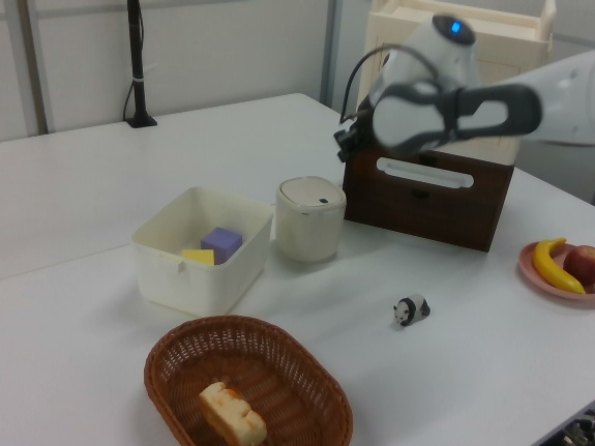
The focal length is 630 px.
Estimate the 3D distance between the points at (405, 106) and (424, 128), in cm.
4.2
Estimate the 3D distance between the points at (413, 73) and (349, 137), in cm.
19.1
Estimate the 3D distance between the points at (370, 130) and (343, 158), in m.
0.127
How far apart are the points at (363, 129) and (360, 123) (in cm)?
1.2
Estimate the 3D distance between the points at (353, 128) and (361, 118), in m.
0.030
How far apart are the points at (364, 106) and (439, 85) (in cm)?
18.8
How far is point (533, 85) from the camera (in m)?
0.720
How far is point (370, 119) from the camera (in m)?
1.036
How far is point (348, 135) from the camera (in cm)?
107.8
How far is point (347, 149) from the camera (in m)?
1.112
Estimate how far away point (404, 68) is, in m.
0.930
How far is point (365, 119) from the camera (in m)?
1.045
